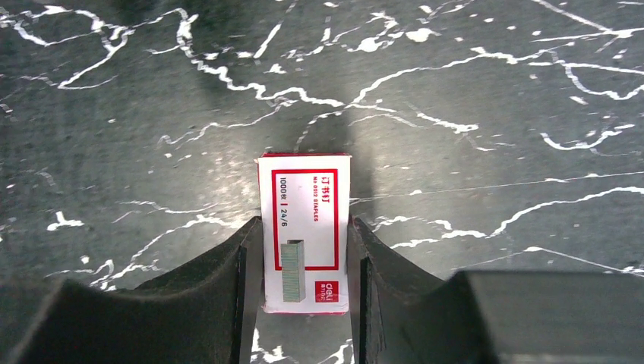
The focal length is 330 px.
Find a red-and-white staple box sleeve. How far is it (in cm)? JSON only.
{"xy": [304, 182], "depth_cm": 13.3}
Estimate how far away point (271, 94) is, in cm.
14.6
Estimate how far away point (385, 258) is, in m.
0.094
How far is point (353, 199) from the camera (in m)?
0.152
